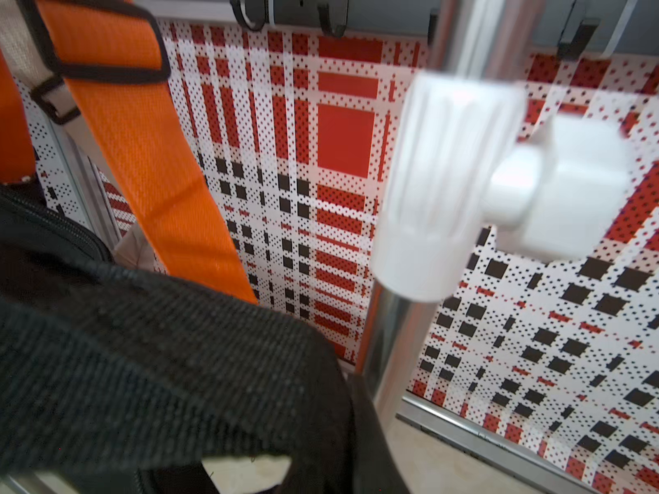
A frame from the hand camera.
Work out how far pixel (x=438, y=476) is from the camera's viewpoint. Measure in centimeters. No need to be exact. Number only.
36
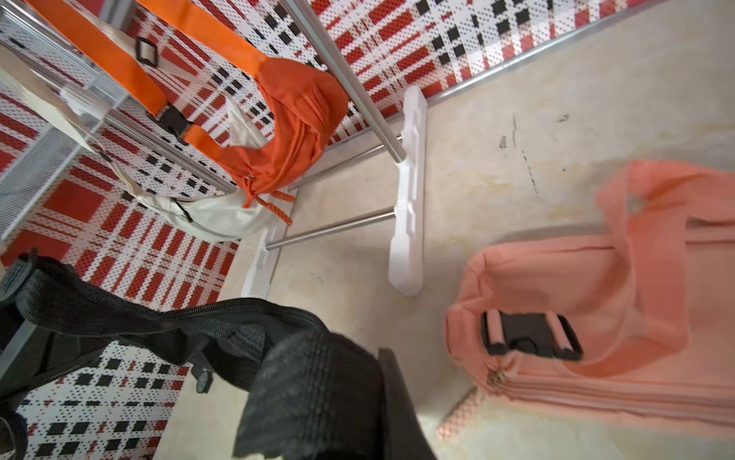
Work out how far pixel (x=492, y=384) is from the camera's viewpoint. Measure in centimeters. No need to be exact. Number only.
23
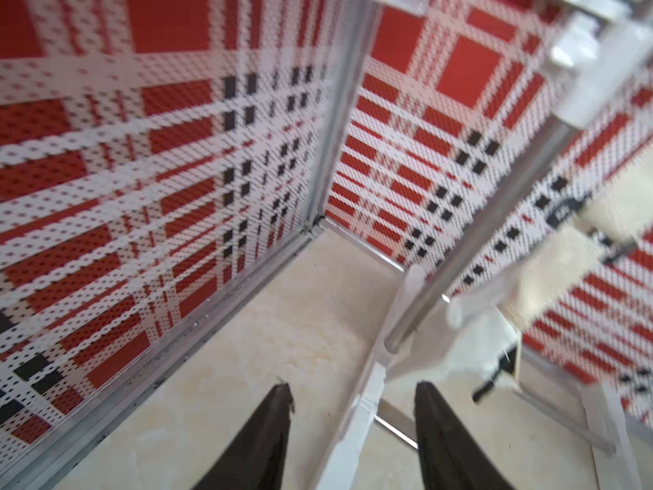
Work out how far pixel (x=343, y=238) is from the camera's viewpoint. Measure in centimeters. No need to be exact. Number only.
59
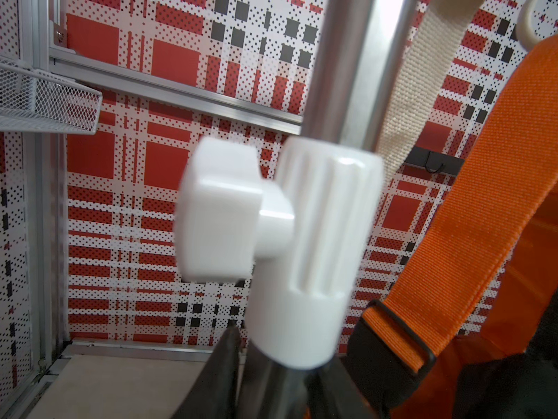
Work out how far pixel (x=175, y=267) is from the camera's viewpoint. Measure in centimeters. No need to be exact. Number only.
46
